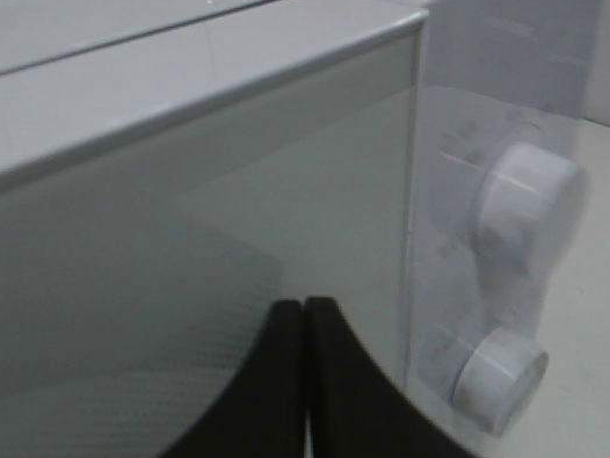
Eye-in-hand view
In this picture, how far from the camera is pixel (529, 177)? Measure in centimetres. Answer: I'd say 17.0 cm.
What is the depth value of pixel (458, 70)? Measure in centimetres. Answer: Close to 13.9 cm.
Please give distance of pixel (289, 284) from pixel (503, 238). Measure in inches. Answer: Roughly 3.1 in.
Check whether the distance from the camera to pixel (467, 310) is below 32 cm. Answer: Yes.
